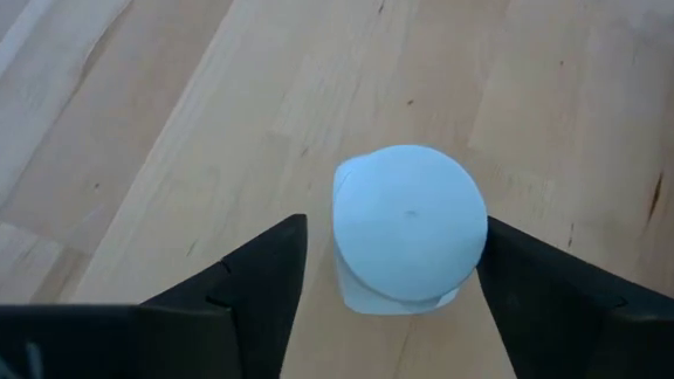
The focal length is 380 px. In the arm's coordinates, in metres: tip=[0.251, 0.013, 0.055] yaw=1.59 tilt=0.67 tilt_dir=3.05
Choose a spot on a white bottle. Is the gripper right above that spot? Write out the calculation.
White bottle: pixel (411, 213)
Where the gripper would land: (390, 238)
Offset right in the picture ≈ 0.002 m
Offset up in the picture ≈ 0.003 m
Picture right, in the arm's axes = (cos(yaw), sin(yaw)) = (cos(1.59), sin(1.59)) = (-0.019, 1.000)
Picture up, in the arm's axes = (-sin(yaw), cos(yaw)) = (-1.000, -0.019)
Move = offset right · picture right + offset up · picture up = 0.002 · (-0.019, 1.000) + 0.003 · (-1.000, -0.019) = (-0.003, 0.002) m
New position = tip + move = (0.251, 0.013) + (-0.003, 0.002) = (0.248, 0.015) m
Distance to move = √((-0.003)² + 0.002²) = 0.004 m
Lined up (within 0.02 m)? 0.004 < 0.02, so yes
